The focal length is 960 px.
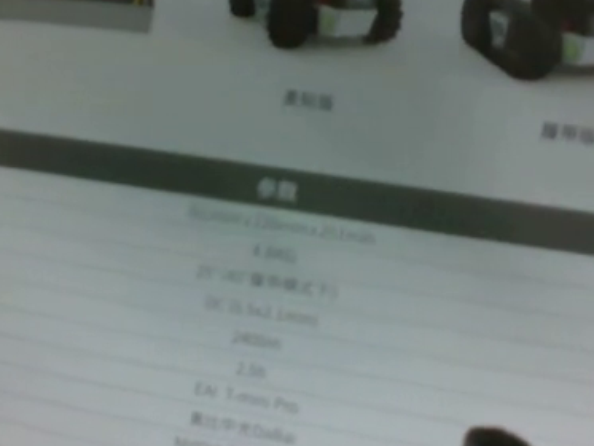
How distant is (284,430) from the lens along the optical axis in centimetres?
18.1

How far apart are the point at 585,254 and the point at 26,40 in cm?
11.9

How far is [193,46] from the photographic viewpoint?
7.44 inches

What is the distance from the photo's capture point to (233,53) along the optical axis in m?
0.187

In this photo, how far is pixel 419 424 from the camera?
0.178 m

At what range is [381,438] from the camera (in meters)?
0.179

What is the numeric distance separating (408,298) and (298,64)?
0.160 feet

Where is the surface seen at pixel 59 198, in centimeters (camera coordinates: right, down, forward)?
(-4.9, -0.5, 19.6)

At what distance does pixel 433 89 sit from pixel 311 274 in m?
0.041

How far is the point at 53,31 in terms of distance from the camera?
199 millimetres

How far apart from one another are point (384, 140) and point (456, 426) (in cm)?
5.4

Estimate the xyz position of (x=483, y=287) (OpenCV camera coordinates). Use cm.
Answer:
(3.4, 1.2, 17.8)

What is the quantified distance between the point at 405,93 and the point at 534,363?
0.179 feet

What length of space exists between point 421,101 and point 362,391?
55 mm

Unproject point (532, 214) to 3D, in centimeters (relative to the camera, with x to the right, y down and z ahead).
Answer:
(4.3, -0.2, 17.8)

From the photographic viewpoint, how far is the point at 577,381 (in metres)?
0.176

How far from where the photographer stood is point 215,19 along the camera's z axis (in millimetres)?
188

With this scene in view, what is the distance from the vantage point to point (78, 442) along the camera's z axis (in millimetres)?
192
